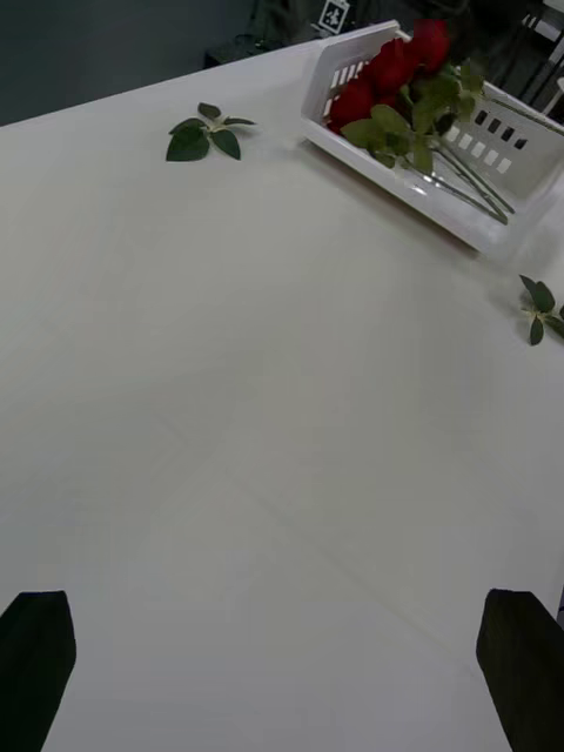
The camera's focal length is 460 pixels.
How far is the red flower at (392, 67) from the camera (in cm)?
64.4
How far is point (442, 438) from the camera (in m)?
0.430
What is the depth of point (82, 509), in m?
0.313
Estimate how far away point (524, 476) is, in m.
0.432
